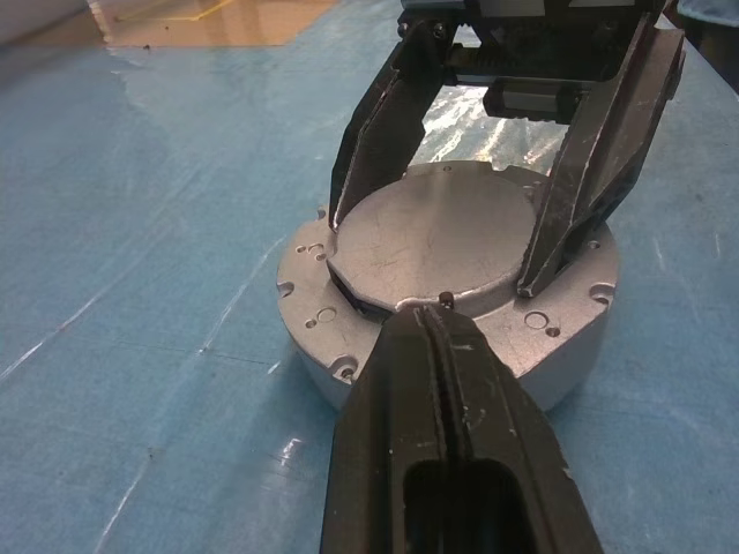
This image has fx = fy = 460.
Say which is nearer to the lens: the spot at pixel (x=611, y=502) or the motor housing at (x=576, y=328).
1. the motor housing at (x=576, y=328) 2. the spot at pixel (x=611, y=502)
1

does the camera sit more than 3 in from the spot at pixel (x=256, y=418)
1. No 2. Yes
2

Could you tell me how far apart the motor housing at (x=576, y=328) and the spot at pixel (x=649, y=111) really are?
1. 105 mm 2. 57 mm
2

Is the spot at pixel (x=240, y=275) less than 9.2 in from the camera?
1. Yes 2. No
1

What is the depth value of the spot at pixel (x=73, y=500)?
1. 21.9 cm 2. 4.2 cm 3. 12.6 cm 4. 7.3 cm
3

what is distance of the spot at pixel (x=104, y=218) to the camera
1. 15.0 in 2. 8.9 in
2

